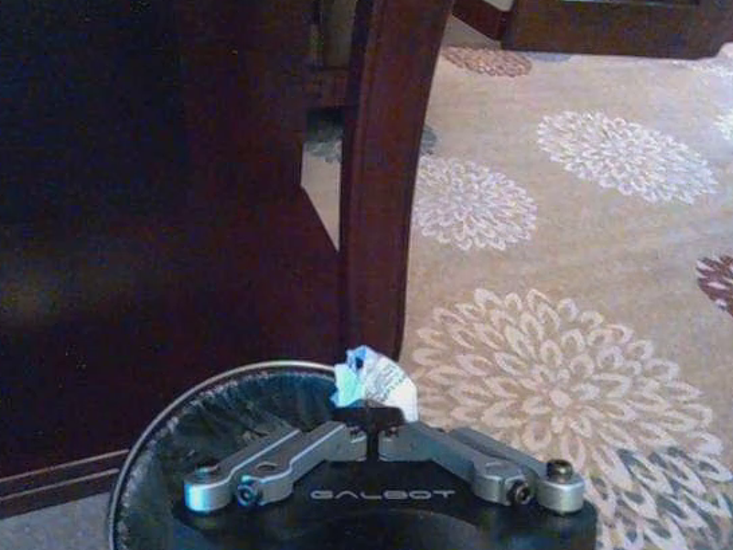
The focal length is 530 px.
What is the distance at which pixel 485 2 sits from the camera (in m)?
1.854

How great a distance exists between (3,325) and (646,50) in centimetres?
206.8

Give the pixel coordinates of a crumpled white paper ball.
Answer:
[375, 381]

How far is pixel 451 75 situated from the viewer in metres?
1.534

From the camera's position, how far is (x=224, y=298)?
0.714 m

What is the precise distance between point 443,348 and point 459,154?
572 millimetres

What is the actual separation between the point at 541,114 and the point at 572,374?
86.7 centimetres

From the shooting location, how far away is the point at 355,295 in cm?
54.8

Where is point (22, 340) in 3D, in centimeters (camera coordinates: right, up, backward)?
(-42.8, -8.1, -62.4)

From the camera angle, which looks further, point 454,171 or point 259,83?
point 454,171

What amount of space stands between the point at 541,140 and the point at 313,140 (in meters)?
0.566

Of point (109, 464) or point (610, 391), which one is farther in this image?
point (610, 391)

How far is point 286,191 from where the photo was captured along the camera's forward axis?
0.853 m

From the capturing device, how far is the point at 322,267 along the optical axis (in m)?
0.779

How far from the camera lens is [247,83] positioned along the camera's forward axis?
0.765 meters

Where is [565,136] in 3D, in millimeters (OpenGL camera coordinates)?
(494, 345, -1341)

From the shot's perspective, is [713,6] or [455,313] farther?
[713,6]

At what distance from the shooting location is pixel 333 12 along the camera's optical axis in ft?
3.311
